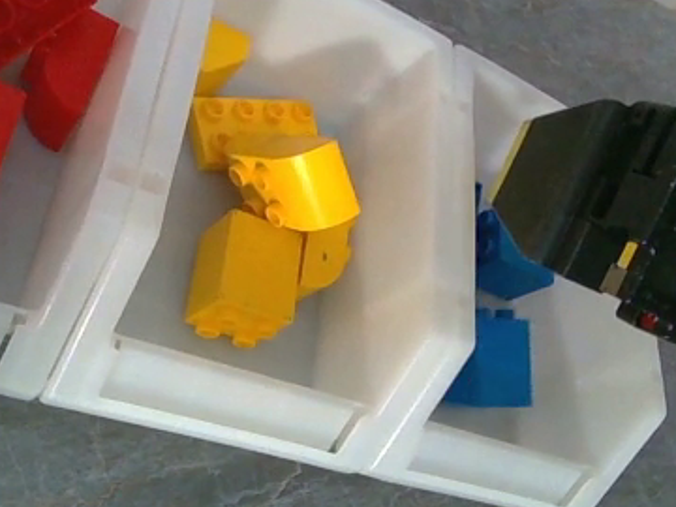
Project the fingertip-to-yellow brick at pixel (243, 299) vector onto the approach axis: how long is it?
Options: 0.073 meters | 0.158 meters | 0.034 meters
0.158 meters
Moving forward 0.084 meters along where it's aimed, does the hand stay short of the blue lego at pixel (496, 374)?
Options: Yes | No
Yes
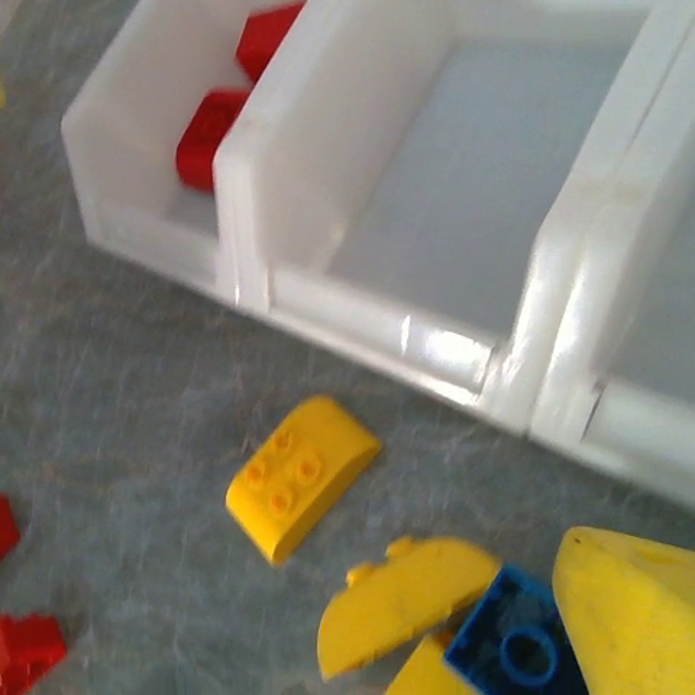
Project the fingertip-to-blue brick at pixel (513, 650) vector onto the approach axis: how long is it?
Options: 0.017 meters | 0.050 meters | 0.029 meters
0.029 meters
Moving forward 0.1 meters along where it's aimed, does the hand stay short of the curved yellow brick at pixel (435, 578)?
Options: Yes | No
No
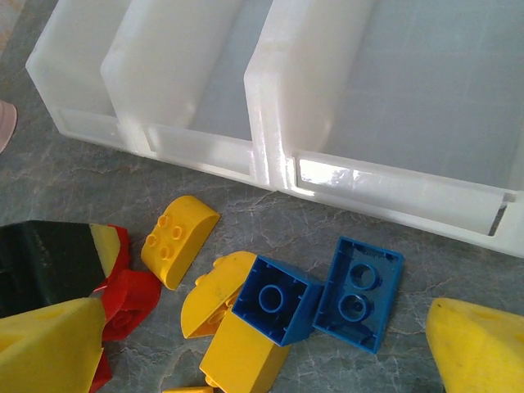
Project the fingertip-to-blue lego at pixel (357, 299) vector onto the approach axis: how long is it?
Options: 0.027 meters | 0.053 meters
0.053 meters
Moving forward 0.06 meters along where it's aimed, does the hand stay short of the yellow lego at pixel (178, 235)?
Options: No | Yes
Yes
